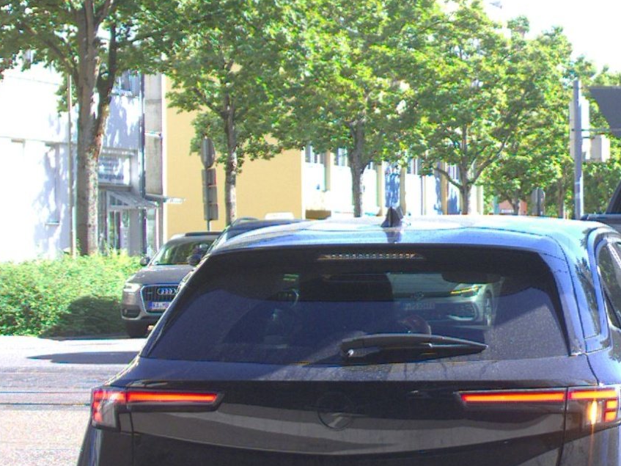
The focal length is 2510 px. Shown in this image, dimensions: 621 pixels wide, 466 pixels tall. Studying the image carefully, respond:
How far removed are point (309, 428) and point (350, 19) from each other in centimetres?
4846

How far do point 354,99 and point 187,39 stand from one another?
11107 millimetres

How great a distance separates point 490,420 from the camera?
6.71 meters

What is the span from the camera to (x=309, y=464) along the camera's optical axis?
6.77 metres

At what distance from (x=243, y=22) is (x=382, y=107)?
28.1 feet

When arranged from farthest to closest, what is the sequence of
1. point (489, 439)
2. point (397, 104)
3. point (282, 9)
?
point (397, 104), point (282, 9), point (489, 439)

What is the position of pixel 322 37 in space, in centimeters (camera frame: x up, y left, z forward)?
(381, -23, 4939)

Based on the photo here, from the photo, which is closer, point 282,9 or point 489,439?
point 489,439

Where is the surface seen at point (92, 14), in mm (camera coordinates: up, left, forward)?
(4183, 4188, 48726)

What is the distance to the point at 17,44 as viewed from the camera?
49829 mm

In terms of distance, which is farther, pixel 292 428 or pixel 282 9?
pixel 282 9

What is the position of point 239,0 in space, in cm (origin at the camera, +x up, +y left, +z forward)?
(448, 138, 4904)

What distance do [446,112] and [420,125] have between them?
870mm

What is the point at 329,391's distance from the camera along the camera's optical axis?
682 cm

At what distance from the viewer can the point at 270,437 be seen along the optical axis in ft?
22.5

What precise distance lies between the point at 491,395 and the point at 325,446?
47cm

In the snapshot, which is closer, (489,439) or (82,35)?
(489,439)

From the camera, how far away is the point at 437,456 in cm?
678

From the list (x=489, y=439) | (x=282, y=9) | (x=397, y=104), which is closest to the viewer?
(x=489, y=439)

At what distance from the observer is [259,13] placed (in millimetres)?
49041

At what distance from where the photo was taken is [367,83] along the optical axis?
191 ft

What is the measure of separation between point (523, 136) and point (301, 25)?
31.0m

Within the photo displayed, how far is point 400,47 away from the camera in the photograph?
184 ft
